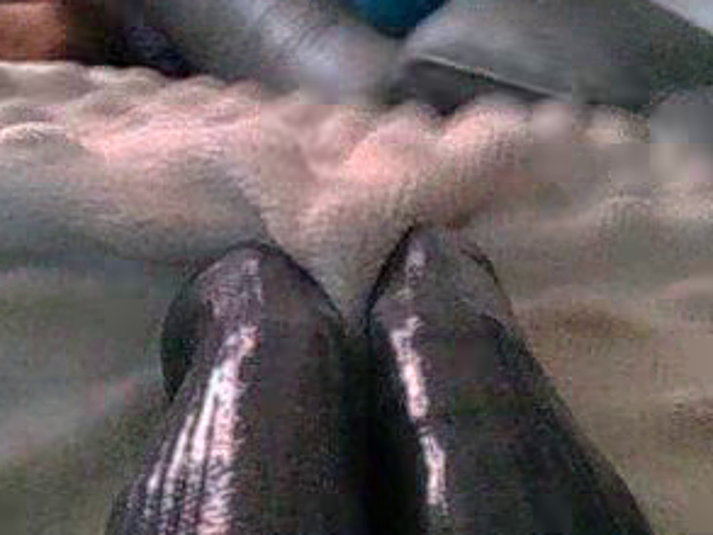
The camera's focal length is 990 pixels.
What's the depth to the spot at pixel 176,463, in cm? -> 6.4 centimeters
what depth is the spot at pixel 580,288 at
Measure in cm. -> 13.5 centimeters
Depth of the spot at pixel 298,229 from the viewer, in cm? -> 9.4 centimeters
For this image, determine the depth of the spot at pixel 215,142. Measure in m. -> 0.108 meters
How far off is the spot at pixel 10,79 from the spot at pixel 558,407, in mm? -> 128 millimeters
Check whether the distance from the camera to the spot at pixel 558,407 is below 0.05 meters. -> No
